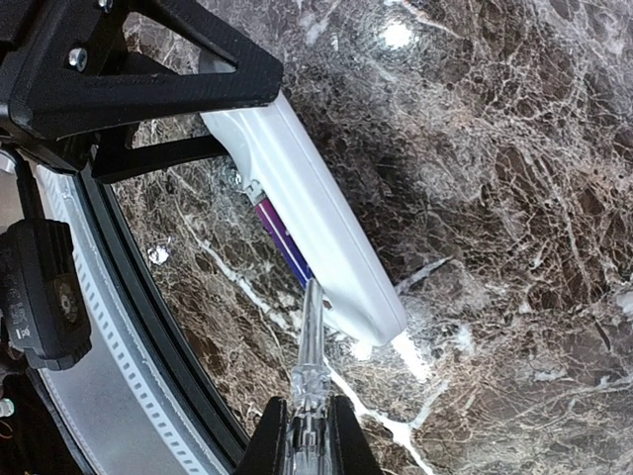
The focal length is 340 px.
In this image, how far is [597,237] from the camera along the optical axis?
0.342 ft

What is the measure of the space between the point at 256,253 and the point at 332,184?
0.282 feet

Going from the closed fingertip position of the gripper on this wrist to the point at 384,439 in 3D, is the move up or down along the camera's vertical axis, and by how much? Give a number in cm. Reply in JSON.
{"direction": "down", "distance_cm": 6.2}

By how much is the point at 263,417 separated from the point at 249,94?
9.2 cm

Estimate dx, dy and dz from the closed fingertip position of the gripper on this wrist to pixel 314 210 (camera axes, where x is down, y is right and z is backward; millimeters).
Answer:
(-61, 2, -14)

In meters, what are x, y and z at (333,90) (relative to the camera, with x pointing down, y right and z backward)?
(-0.069, 0.012, -0.149)

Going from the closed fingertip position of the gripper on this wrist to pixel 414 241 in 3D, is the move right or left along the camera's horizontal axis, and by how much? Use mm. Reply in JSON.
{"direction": "right", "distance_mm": 47}

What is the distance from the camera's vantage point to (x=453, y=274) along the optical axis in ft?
0.450

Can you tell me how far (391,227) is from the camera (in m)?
0.147

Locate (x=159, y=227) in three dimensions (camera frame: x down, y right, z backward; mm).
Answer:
(-8, -102, -220)

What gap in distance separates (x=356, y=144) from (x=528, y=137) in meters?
0.076

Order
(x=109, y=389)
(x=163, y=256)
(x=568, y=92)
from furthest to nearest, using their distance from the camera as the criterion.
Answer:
(x=109, y=389)
(x=163, y=256)
(x=568, y=92)

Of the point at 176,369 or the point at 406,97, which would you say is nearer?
the point at 406,97

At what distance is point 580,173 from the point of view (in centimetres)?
10.5

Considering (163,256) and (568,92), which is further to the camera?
(163,256)

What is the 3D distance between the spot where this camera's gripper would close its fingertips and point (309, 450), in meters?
0.030

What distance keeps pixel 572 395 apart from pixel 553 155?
111mm

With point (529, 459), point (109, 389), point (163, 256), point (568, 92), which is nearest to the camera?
point (568, 92)

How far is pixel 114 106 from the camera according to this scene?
7.8cm

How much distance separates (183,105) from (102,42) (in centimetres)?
3.5

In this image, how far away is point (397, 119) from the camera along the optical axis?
0.452 feet

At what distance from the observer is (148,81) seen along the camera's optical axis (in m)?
0.082

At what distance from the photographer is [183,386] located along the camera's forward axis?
24.0 centimetres

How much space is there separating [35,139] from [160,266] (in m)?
0.155

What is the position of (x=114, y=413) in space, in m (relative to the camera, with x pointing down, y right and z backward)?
(0.207, -0.228, -0.320)

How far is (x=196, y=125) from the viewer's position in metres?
0.191

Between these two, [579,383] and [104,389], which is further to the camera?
[104,389]
